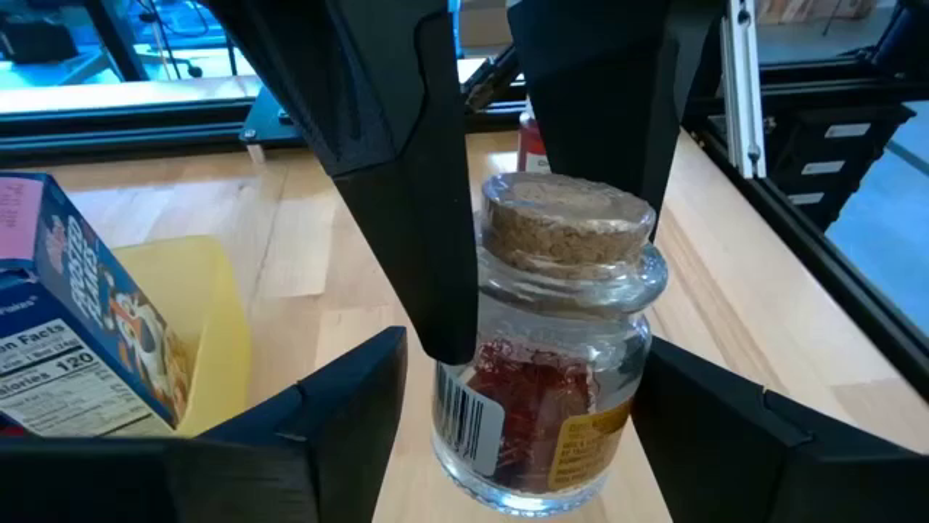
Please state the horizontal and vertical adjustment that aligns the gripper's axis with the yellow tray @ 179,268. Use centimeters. Shift 16.8 centimeters left and 3.2 centimeters down.
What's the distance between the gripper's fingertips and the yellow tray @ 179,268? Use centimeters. The yellow tray @ 179,268 is 22.1 centimeters away.
